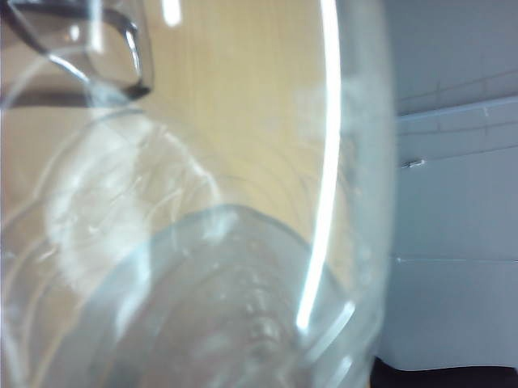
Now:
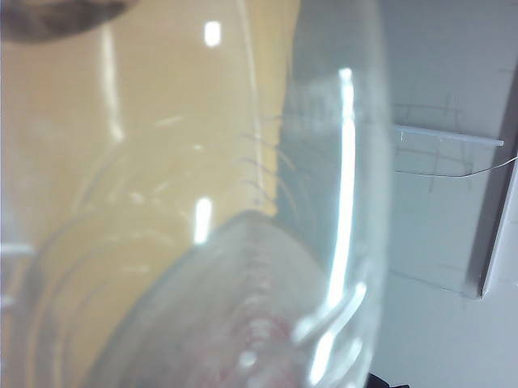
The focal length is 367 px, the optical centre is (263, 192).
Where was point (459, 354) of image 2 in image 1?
out of view
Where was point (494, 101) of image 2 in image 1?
out of view
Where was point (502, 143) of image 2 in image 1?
out of view
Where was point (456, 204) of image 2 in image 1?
out of view
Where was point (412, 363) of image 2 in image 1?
out of view
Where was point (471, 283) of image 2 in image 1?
out of view
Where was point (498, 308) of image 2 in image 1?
out of view
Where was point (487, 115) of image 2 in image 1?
out of view
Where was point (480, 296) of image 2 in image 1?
out of view
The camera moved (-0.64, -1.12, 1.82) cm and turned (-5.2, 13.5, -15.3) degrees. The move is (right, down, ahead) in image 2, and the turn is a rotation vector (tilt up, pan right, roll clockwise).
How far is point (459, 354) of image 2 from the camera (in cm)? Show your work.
In image 1: out of view, so can't triangulate
Estimated depth ≈ 152.9 cm
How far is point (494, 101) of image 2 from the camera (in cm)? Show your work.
In image 1: out of view, so can't triangulate
Estimated depth ≈ 142.4 cm
